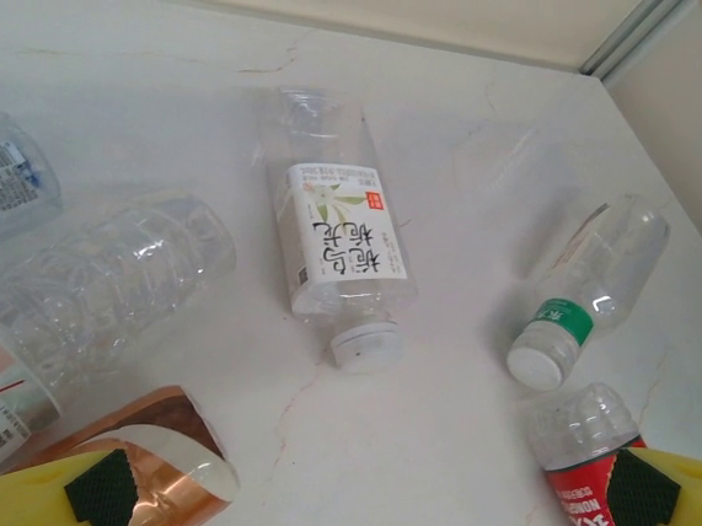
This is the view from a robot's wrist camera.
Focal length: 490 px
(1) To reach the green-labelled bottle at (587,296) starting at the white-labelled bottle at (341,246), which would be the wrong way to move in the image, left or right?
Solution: left
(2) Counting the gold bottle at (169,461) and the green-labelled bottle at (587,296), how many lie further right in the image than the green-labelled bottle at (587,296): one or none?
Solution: none
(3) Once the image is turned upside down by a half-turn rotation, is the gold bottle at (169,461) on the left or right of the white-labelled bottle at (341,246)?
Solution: right
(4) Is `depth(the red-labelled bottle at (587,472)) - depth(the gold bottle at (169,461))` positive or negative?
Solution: positive
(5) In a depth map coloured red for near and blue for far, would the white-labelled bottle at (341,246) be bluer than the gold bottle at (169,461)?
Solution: yes
